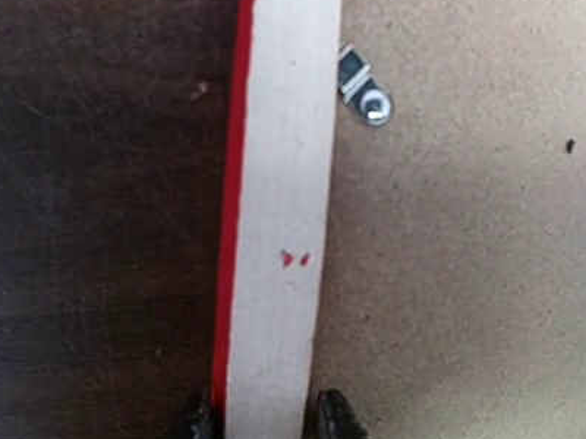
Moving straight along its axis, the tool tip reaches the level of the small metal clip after 0.027 m.
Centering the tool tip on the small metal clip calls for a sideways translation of 0.018 m to the right.
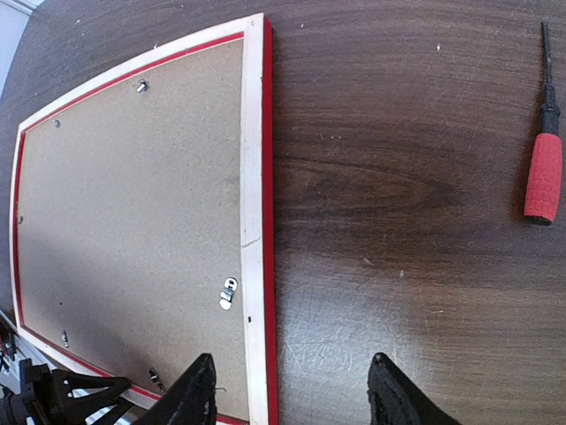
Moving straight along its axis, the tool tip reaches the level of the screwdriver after 0.069 m.
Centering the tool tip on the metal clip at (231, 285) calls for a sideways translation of 0.041 m to the left.
